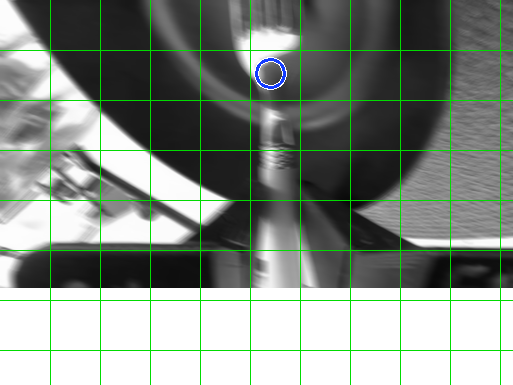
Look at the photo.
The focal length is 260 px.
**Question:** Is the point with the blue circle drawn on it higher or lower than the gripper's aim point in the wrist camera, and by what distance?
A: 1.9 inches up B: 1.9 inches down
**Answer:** A

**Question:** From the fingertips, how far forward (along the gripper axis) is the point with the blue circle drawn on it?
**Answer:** 0.4 inches.

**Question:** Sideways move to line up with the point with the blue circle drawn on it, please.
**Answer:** 0.2 inches to the left.

